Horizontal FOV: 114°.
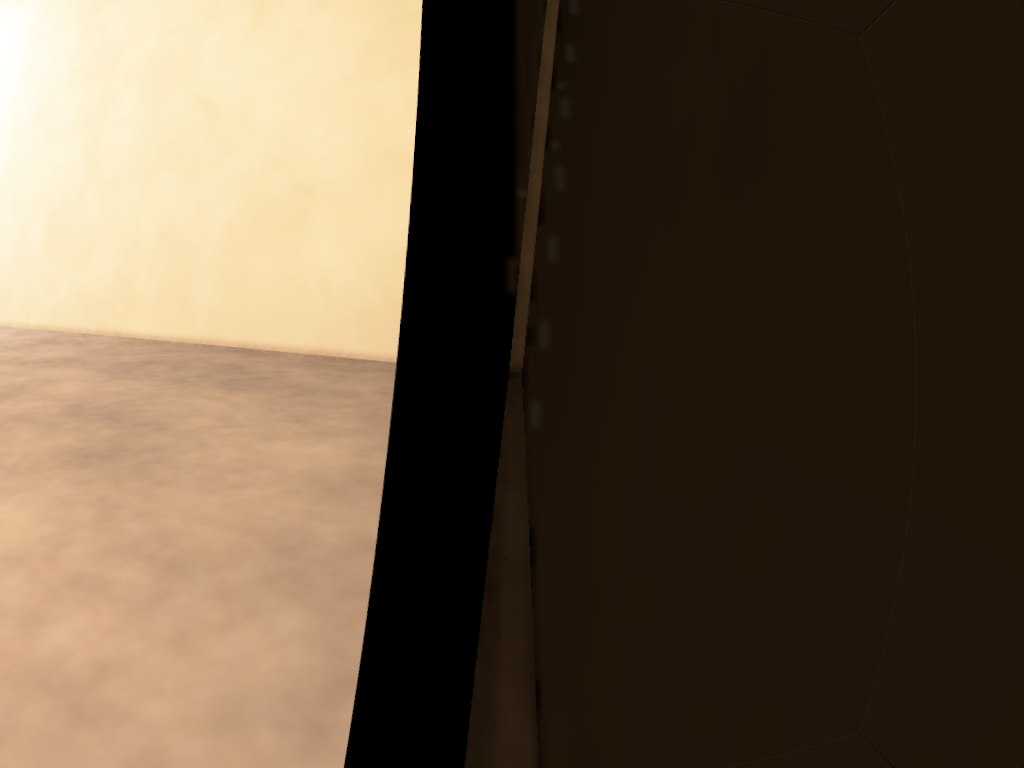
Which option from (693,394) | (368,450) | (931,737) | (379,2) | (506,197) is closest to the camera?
(931,737)

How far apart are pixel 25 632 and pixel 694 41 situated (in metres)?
0.60

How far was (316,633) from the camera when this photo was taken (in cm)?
39.7

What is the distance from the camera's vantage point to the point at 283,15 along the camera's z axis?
170.3 centimetres

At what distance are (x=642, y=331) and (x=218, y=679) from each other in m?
0.40

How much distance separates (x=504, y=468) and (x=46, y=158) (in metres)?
3.02

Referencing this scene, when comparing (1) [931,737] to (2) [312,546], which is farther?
(2) [312,546]

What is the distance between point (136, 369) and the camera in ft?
4.36

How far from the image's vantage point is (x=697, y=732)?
84 millimetres

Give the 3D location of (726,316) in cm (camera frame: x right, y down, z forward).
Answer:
(4.7, -1.5, 10.5)

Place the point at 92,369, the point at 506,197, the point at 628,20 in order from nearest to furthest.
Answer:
the point at 506,197 < the point at 628,20 < the point at 92,369

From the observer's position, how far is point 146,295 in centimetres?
192.5

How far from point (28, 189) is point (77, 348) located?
1.36 m

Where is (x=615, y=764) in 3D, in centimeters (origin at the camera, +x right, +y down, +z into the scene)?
(3.3, 12.1, 13.0)

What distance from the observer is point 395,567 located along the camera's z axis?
22 mm

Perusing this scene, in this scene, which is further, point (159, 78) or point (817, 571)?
point (159, 78)

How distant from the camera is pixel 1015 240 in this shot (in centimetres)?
3.0

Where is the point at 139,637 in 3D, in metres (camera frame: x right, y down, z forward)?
(-0.322, 0.219, 0.324)

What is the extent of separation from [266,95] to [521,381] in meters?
1.63

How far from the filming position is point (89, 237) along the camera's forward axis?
6.147 ft

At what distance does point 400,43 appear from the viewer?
1.74 m

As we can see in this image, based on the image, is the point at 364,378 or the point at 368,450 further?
the point at 364,378
